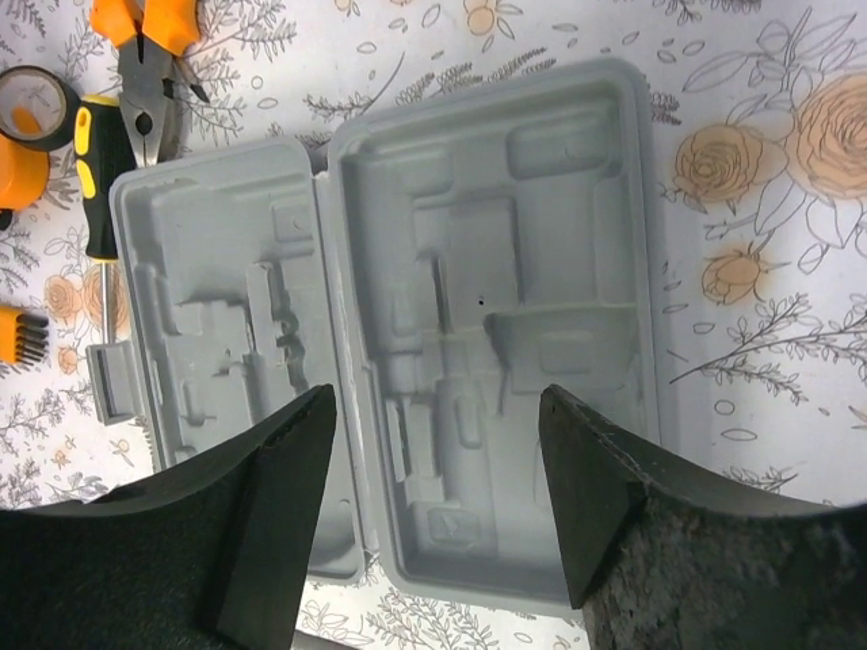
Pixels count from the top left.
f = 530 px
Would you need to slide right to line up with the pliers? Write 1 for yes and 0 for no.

0

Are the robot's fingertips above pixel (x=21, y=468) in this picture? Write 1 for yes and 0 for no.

1.

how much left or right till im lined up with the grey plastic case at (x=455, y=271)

Roughly 0.7 cm right.

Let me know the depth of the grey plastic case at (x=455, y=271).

Looks like 20.6 cm.

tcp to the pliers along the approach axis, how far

17.5 cm more.

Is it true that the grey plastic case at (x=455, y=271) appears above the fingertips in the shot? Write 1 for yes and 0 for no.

1.

